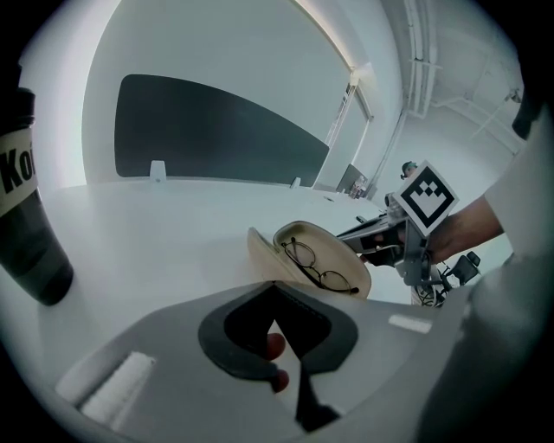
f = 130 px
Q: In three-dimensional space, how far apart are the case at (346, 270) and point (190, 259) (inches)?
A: About 8.6 inches apart.
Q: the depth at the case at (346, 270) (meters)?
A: I'd say 0.173 meters.
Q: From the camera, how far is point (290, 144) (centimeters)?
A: Maybe 45.6 centimeters.
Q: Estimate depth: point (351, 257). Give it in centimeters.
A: It's roughly 17.5 centimeters from the lens.
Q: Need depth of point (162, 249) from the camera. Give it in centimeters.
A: It's 14.3 centimeters away.
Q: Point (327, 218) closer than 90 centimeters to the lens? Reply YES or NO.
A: YES
